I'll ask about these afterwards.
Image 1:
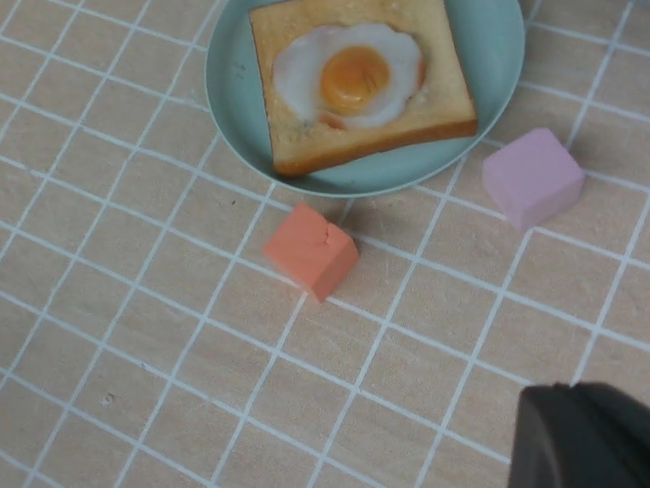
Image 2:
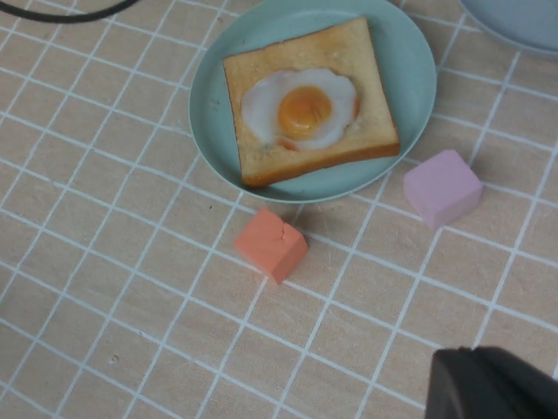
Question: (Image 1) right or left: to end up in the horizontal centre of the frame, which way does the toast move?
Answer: Left

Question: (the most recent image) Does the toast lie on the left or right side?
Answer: Right

